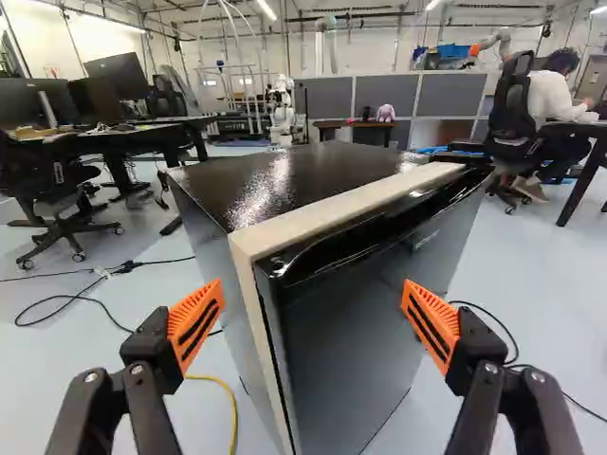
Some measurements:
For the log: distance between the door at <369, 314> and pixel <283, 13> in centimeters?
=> 811.2cm
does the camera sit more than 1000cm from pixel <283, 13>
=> no
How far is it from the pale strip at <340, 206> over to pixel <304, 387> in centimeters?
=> 21.9cm
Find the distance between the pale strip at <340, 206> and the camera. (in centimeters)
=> 26.4cm
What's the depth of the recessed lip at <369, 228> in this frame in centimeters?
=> 24.2cm
